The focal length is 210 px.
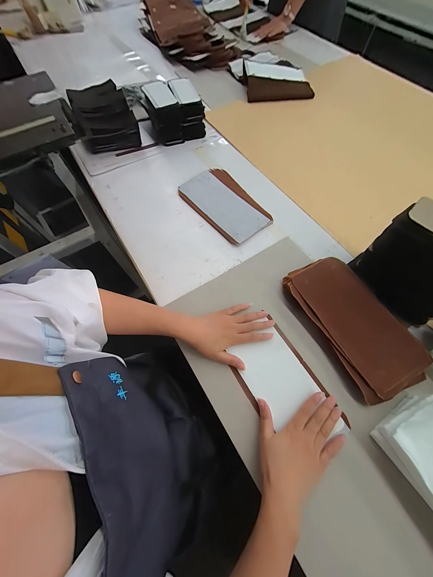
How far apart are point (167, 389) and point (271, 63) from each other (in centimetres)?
123.1

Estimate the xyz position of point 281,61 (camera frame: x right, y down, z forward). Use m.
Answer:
(0.262, -0.920, 0.834)

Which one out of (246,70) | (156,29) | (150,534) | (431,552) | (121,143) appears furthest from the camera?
(156,29)

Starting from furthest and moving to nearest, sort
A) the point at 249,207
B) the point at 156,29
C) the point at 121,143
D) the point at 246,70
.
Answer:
the point at 156,29 → the point at 246,70 → the point at 121,143 → the point at 249,207

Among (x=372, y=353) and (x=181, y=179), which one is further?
(x=181, y=179)

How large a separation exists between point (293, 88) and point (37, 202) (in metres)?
1.804

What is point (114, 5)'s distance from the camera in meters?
1.008

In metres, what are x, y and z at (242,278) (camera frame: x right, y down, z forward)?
(0.060, -0.024, 0.473)

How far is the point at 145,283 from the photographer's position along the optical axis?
1.524ft

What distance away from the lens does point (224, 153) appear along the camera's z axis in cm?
63.6

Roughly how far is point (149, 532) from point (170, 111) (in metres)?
0.860

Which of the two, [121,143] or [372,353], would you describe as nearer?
[372,353]

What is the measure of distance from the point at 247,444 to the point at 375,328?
0.296 m

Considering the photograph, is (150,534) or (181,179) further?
(181,179)

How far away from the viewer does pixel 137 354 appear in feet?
1.822

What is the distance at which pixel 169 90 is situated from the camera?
0.659 m

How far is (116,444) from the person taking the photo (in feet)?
0.699

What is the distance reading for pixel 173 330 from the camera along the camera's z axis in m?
0.364

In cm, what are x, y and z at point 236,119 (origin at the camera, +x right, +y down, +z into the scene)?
(7.9, -66.1, 80.4)

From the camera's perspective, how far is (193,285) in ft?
1.523

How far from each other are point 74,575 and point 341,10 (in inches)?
77.08

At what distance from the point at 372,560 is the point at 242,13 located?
70.58 inches

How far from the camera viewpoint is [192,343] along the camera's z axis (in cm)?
36.8
